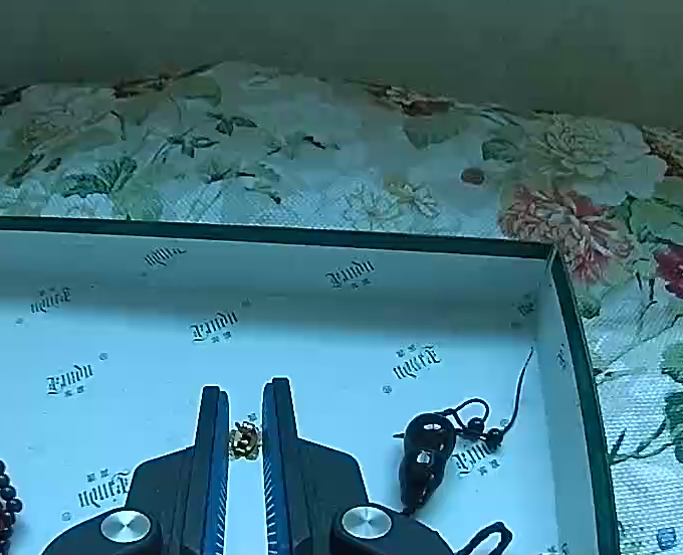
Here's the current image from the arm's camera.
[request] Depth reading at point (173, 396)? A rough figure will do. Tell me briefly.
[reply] The camera is 8 inches from point (173, 396).
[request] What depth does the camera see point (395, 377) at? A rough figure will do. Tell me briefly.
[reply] About 9 inches from the camera.
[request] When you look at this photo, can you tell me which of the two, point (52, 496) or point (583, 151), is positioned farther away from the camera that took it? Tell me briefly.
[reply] The more distant is point (583, 151).
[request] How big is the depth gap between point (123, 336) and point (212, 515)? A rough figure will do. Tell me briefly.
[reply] Point (123, 336) is farther by 6 inches.
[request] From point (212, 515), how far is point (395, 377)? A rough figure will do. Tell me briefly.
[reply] 6 inches
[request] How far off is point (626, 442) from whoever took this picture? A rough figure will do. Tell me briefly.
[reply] Roughly 8 inches.
